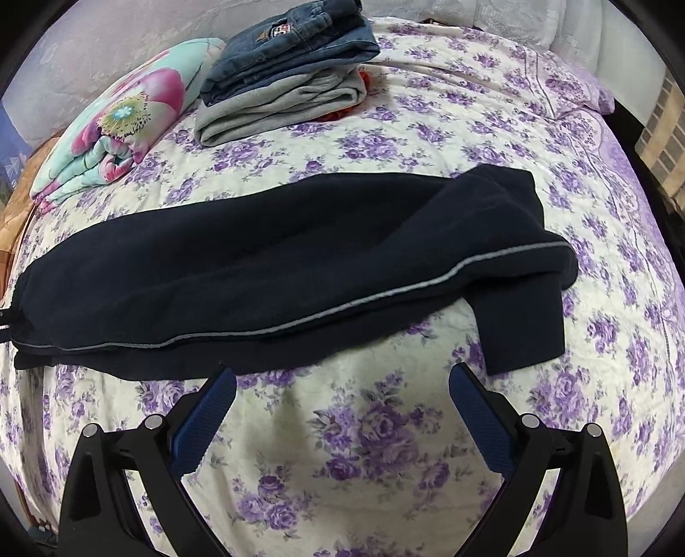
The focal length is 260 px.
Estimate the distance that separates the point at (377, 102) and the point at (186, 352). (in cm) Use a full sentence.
The estimated distance from the point at (186, 352) to the point at (377, 102) is 39.7cm.
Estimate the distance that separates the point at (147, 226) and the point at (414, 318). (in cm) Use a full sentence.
The estimated distance from the point at (414, 318) to the point at (147, 226) is 23.5cm.
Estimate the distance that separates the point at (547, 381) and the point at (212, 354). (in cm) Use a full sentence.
The estimated distance from the point at (212, 354) to the point at (547, 381) is 25.0cm.
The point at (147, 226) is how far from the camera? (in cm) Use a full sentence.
Seen from the camera, the point at (147, 226) lies at a depth of 18.2cm.
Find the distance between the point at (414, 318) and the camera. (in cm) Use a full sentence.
In camera coordinates, the point at (414, 318) has a depth of 17.0cm.
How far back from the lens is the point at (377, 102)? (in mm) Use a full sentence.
The camera is separated from the point at (377, 102) by 319mm.
